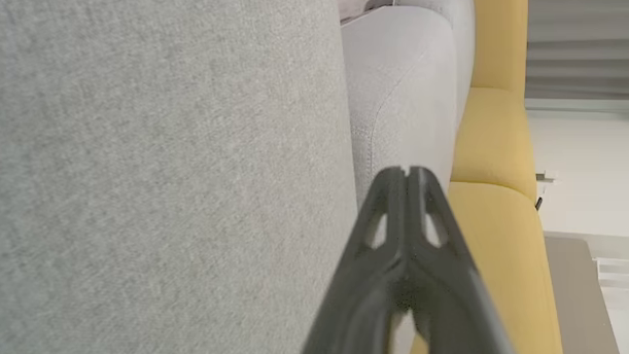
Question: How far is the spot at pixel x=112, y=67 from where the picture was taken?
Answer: Approximately 150 mm

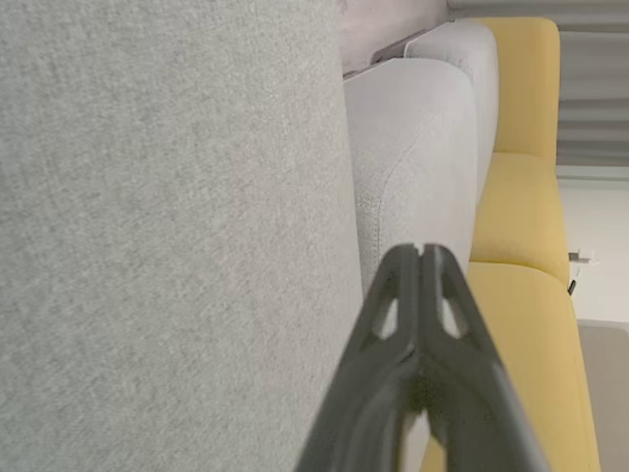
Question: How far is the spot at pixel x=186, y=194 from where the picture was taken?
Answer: Approximately 192 mm

